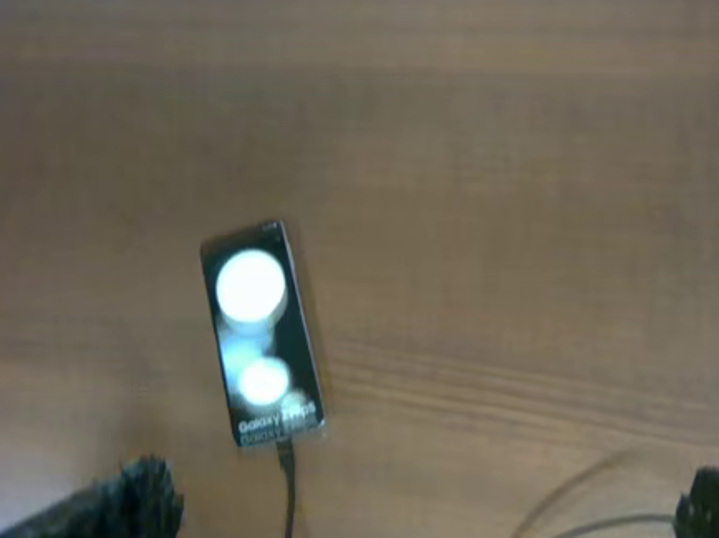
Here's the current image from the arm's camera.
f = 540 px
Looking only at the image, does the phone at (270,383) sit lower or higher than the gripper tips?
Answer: Higher.
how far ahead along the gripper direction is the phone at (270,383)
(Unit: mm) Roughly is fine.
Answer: 259 mm.
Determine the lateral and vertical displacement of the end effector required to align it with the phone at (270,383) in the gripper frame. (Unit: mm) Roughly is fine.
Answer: Left by 122 mm; down by 153 mm.
